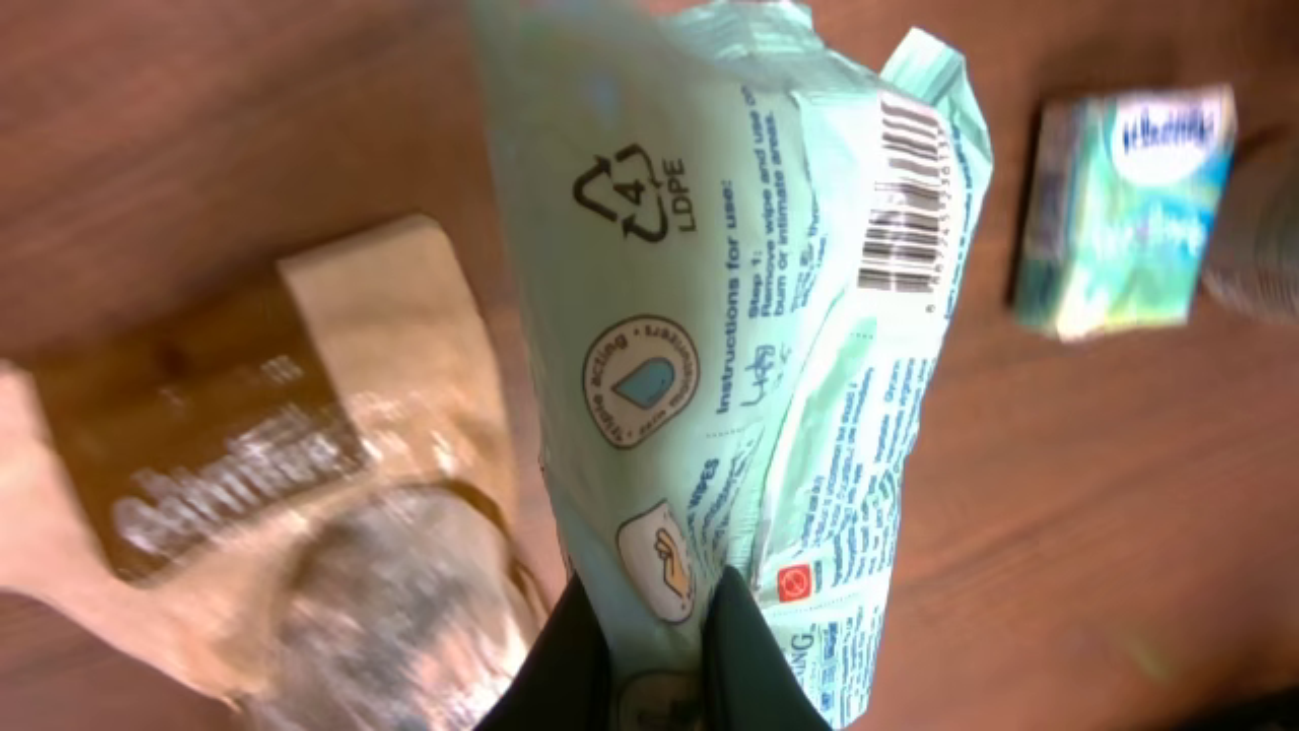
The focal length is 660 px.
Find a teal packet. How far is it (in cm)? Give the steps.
Location: (1133, 149)
Edge pixels: (1105, 332), (1144, 91)
Size in the image = sqrt((1144 - 1105)^2 + (332 - 91)^2) = 244 px
Actual size ≈ 7.7 cm
Distance from the camera = focal length * actual size / size in the image = 660 * 7.7 / 244 = 20.8 cm
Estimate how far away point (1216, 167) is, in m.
0.206
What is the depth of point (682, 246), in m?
0.067
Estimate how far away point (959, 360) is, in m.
0.249
